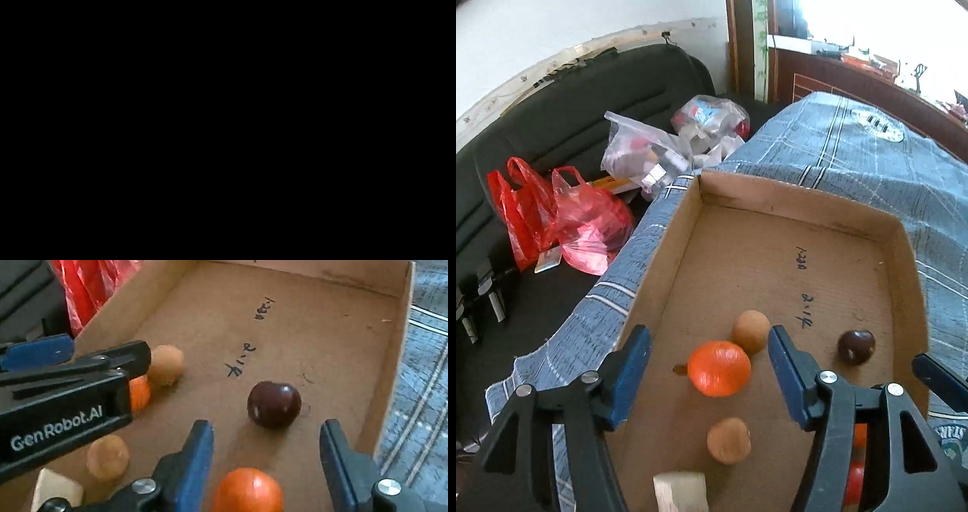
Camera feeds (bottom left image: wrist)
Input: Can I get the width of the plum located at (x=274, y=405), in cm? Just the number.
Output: 2.9
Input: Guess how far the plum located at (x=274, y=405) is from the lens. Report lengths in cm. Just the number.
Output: 15.9
